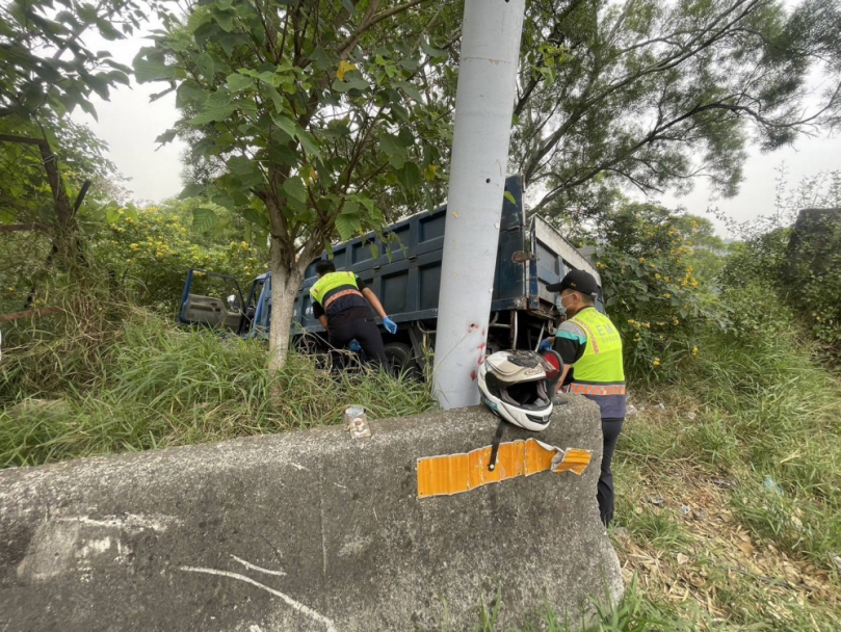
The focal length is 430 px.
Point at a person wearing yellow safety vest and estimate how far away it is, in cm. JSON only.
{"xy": [590, 366], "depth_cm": 246.7}
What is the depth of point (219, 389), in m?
1.959
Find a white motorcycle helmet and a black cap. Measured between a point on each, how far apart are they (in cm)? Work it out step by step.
White motorcycle helmet: at (519, 388), depth ≈ 176.4 cm
Black cap: at (576, 284), depth ≈ 261.4 cm
Offset across the image ≈ 72.6 cm
Depth offset = 261.4 − 176.4 = 85.0 cm
Straight-line distance = √(offset across the image² + depth offset²) = √(72.6² + 85.0²) = 111.8 cm
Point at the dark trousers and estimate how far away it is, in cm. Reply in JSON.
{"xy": [606, 472], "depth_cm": 247.6}
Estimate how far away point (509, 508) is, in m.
1.695
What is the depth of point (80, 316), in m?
2.102
